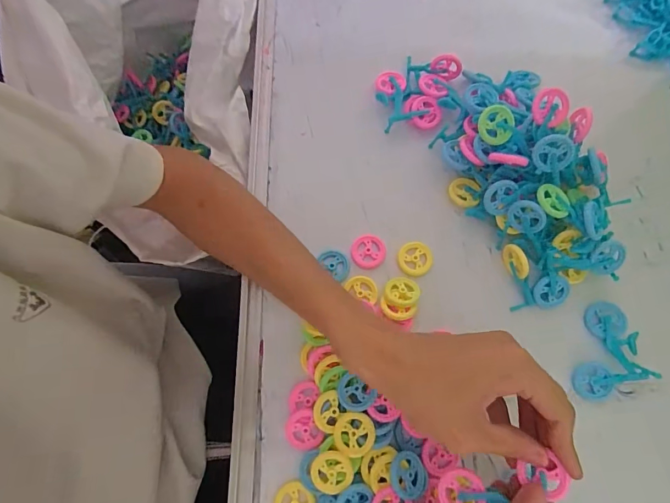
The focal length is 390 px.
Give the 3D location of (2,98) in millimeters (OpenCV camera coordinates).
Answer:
(-194, -90, 251)

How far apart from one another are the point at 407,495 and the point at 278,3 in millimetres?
476

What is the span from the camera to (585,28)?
0.398m

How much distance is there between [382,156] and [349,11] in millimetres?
185

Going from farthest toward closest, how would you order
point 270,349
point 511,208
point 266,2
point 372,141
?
point 266,2, point 372,141, point 270,349, point 511,208

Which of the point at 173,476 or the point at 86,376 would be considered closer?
the point at 86,376

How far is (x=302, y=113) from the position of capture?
0.387 m

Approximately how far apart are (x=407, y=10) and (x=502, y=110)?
208 mm

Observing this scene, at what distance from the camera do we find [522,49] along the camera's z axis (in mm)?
389

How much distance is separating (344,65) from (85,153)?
249mm

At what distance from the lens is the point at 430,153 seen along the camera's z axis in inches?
14.49

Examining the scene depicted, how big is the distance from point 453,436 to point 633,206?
27.7cm

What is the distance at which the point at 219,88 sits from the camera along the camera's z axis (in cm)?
40.3

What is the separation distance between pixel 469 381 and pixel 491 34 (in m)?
0.360

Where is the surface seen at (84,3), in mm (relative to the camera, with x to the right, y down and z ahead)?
(-220, -220, 371)

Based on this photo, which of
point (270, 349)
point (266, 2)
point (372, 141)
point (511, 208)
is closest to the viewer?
point (511, 208)

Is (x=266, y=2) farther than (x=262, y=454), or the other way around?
(x=266, y=2)

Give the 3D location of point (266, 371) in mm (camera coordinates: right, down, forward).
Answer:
(-55, 99, 333)

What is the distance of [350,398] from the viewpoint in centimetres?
29.1

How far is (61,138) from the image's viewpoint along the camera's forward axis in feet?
0.864

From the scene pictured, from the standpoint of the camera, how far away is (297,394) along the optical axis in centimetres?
31.1

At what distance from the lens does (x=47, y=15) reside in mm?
322

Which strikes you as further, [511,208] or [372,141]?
[372,141]
